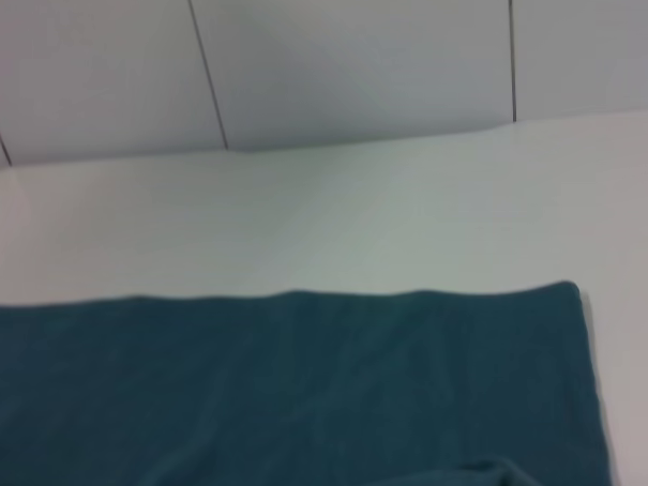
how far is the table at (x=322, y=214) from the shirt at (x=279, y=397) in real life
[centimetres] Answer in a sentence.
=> Between the shirt at (x=279, y=397) and the table at (x=322, y=214), the distance is 28.9 cm.
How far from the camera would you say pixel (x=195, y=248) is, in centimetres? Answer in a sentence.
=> The distance between the lens and pixel (x=195, y=248) is 64.6 cm.
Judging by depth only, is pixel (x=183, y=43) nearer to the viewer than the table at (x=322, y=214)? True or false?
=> false
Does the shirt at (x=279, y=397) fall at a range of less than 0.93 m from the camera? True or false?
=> true
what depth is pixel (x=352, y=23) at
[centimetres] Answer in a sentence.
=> Seen from the camera, pixel (x=352, y=23) lies at a depth of 80.5 cm.
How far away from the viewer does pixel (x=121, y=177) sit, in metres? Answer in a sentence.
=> Pixel (x=121, y=177) appears at a camera distance of 0.904 m.
